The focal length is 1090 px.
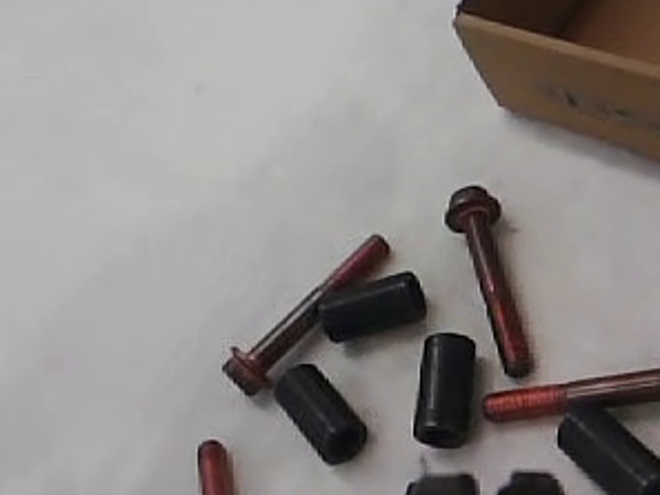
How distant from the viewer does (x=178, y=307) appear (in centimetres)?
44.0

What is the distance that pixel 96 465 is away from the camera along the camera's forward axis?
0.415 metres

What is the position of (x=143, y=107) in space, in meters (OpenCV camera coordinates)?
(-0.087, -0.066, 0.526)

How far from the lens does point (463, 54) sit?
440mm

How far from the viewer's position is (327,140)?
0.452 m

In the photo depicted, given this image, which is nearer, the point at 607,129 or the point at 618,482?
the point at 618,482

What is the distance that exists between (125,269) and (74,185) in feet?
0.228

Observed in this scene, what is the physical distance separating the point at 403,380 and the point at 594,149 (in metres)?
0.107

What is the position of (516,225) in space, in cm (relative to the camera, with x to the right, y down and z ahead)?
(6.6, -0.8, 37.9)

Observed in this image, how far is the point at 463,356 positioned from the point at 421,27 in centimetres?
17.4

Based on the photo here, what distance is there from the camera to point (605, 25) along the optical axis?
40.9 centimetres

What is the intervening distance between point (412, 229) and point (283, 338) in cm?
6.2

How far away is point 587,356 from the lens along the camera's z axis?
1.106 feet

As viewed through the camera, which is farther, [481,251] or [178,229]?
[178,229]

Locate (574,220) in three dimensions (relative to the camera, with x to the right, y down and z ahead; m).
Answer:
(0.084, -0.009, 0.367)

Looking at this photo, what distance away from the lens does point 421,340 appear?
0.373m

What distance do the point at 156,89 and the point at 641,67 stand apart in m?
0.271

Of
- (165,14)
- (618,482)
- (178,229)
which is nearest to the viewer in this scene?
(618,482)

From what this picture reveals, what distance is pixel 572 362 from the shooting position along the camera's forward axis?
33.8cm

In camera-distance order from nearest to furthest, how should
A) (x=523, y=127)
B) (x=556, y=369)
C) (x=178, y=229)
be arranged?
(x=556, y=369), (x=523, y=127), (x=178, y=229)

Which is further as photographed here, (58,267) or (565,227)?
(58,267)

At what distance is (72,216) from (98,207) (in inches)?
0.58

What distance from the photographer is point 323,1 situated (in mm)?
505
